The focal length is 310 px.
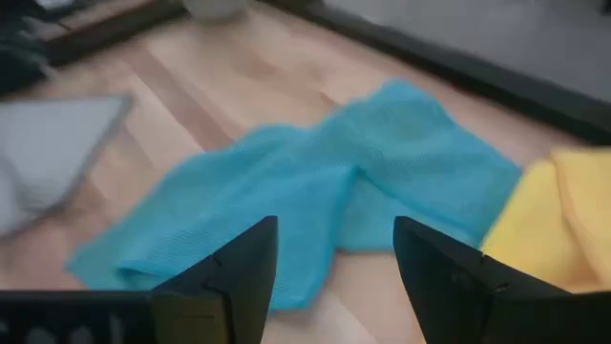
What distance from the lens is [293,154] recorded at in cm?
23.5

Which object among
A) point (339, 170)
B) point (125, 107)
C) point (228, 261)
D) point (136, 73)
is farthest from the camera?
point (136, 73)

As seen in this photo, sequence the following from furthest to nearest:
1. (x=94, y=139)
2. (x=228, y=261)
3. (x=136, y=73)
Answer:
(x=136, y=73) → (x=94, y=139) → (x=228, y=261)

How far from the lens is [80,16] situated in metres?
0.513

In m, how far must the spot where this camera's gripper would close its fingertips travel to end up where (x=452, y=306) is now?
0.046

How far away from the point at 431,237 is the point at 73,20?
65.1 centimetres

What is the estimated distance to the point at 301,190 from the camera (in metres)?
0.210

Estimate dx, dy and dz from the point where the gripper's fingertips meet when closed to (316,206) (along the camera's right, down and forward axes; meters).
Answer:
(-0.004, 0.003, 0.095)

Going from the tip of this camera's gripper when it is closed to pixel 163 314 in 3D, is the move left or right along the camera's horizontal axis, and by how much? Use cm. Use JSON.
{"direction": "left", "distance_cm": 2.8}

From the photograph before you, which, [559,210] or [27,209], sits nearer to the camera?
[559,210]

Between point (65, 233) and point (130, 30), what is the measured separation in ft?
1.137

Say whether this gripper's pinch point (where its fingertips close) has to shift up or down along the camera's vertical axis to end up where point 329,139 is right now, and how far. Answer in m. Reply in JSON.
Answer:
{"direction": "up", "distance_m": 0.045}

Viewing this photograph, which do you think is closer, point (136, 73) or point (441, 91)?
point (441, 91)

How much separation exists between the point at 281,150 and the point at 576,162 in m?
0.210

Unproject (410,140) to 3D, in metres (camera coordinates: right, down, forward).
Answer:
(0.082, -0.026, 0.247)

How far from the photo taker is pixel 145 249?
8.04 inches

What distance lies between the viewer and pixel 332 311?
18.7cm

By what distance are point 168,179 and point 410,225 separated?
229 millimetres

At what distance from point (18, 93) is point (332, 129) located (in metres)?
0.428

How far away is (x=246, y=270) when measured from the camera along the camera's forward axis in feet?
0.229

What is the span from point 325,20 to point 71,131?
0.327 meters

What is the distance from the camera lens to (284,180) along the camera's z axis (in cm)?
22.1

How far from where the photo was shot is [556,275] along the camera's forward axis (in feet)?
0.546

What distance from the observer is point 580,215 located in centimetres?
18.5

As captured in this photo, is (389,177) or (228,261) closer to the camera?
(228,261)

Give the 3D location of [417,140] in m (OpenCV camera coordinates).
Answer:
(0.088, -0.026, 0.248)

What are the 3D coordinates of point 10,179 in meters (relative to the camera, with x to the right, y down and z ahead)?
(-0.280, 0.005, 0.290)
